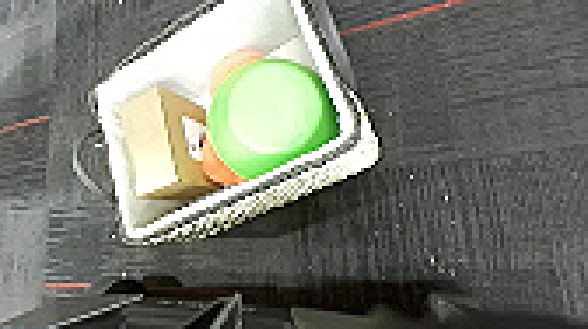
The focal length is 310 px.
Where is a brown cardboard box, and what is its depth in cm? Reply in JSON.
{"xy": [162, 117], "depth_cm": 48.2}
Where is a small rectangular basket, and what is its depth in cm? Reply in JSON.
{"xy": [229, 26], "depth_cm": 47.9}
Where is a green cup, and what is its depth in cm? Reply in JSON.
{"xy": [271, 117], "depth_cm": 42.1}
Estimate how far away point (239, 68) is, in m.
0.476
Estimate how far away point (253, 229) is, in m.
0.564
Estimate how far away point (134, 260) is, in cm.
66.5
